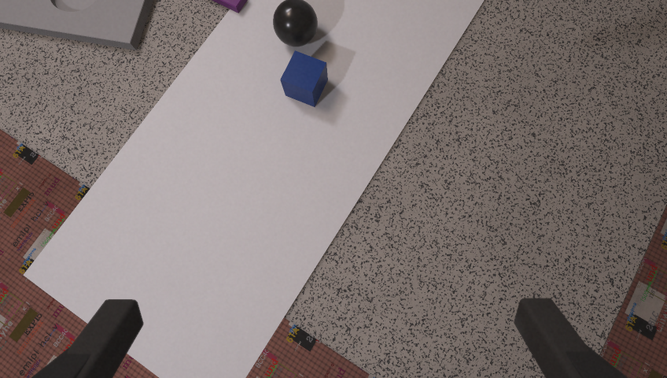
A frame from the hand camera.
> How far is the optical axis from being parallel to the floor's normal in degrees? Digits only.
13
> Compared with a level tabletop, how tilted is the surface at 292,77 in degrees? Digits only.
0
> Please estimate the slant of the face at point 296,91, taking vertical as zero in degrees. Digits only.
0
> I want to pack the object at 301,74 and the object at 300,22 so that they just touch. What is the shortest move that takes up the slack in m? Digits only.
0.013
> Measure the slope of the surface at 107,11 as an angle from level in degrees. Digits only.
0
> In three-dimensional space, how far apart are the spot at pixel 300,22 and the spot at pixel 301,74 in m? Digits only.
0.045
